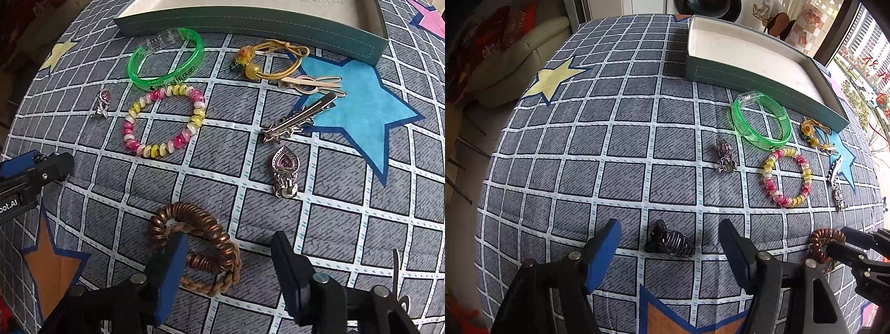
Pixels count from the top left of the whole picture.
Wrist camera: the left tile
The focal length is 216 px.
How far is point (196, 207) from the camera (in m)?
0.136
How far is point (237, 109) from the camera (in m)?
0.153
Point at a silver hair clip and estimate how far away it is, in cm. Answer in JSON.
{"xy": [299, 118], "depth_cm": 13.8}
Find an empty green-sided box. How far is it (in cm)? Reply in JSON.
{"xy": [252, 20], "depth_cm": 15.0}
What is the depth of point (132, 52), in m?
0.196
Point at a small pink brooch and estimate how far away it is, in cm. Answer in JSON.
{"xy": [103, 102], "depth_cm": 17.4}
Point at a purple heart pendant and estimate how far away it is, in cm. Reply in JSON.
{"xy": [285, 168], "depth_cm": 13.5}
